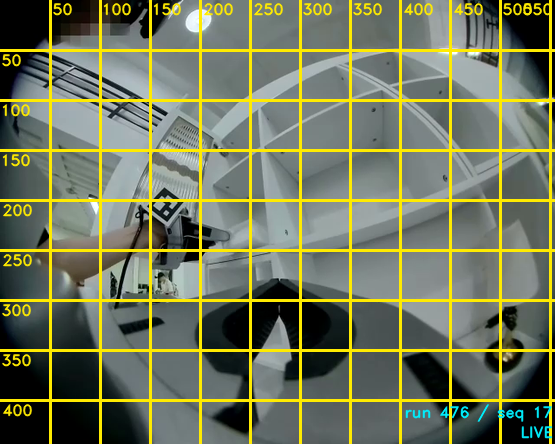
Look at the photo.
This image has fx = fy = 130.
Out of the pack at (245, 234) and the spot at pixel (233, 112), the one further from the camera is the spot at pixel (233, 112).
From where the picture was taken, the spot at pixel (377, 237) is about thirty-five centimetres away.
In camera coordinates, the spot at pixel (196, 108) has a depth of two hundred fifty centimetres.
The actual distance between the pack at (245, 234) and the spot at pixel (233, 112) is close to two hundred forty-seven centimetres.
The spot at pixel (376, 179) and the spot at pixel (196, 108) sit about four hundred twenty-six centimetres from each other.
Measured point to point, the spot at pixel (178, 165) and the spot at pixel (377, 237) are seventy-three centimetres apart.
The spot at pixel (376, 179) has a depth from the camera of thirty-nine centimetres.
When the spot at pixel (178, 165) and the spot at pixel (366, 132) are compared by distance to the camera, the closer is the spot at pixel (366, 132).
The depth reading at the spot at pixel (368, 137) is thirty-six centimetres.
